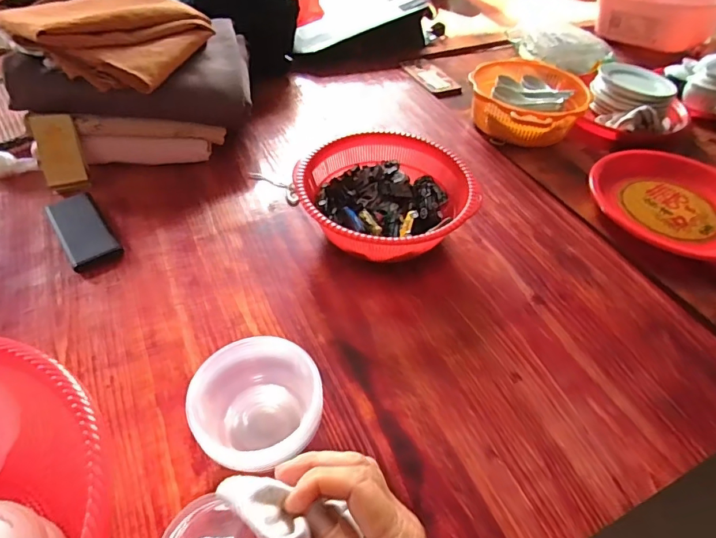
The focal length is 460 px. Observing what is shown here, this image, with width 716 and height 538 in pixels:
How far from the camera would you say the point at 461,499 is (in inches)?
17.17

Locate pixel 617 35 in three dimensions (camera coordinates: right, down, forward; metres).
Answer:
(0.694, -0.624, 1.238)

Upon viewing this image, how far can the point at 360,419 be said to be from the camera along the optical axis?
1.583 feet

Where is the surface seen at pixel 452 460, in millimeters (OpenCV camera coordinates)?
(94, 190, 461)

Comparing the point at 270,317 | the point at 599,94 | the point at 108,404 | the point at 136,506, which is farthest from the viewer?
the point at 599,94

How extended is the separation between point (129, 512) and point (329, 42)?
954 millimetres

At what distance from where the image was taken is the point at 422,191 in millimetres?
652

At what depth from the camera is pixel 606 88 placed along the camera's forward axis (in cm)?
91.2

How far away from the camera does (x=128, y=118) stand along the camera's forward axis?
71.8 centimetres

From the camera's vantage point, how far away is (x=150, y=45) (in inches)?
27.49

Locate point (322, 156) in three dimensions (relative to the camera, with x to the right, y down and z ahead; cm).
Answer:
(-5.0, -15.9, 65.6)

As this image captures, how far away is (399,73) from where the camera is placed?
39.79 inches

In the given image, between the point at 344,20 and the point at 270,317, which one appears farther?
the point at 344,20

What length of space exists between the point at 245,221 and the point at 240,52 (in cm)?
33.4

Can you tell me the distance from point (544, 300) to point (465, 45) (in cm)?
79.6

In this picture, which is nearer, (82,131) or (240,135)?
(82,131)

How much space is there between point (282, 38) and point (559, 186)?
2.090 ft

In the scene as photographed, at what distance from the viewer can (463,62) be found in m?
1.09

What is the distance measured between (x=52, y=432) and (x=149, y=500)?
0.371 ft

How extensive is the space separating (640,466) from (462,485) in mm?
186

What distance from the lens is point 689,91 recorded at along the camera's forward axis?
3.241 feet

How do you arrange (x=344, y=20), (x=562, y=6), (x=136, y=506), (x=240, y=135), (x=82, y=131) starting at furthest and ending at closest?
(x=562, y=6) > (x=344, y=20) > (x=240, y=135) > (x=82, y=131) > (x=136, y=506)

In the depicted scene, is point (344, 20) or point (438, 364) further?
point (344, 20)
